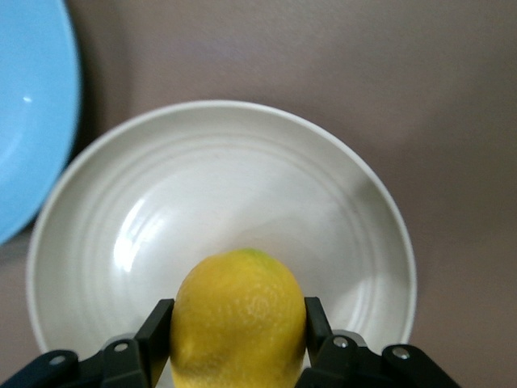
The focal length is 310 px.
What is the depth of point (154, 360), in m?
0.123
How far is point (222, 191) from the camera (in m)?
0.160
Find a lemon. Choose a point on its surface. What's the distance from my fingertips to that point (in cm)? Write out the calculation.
Where the fingertips would meet: pixel (240, 309), depth ≈ 16.4 cm
Lemon: pixel (239, 318), depth ≈ 11.5 cm
Ahead = object depth - fingertip depth = 11.5 - 16.4 = -4.9 cm
Right of the fingertips ≈ 0.3 cm
Down from the fingertips ≈ -1.4 cm
Distance = sqrt(ahead^2 + right^2 + down^2) = sqrt((-4.9)^2 + 0.3^2 + (-1.4)^2) = 5.1 cm
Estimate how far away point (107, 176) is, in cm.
15.3
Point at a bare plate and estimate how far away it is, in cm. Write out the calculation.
Pixel: (242, 186)
Edge pixels: (33, 232), (404, 224)
Size in pixels = sqrt((404 - 33)^2 + (232 - 224)^2) = 371 px
True size ≈ 17.7 cm
Distance from the camera = focal length * true size / size in pixels = 310 * 17.7 / 371 = 14.8 cm
